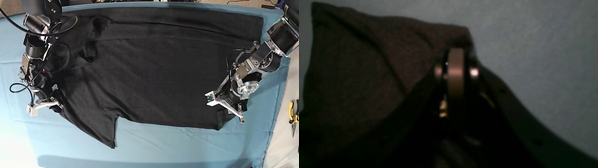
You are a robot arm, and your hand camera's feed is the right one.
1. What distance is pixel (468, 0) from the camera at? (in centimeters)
18.4 centimetres
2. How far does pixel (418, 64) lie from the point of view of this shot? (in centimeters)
17.5 centimetres
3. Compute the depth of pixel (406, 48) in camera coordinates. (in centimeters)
18.2 centimetres
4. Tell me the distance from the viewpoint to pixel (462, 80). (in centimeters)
9.5 centimetres
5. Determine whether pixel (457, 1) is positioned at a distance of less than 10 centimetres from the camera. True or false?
False
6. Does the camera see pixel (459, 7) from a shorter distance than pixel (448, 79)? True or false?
False
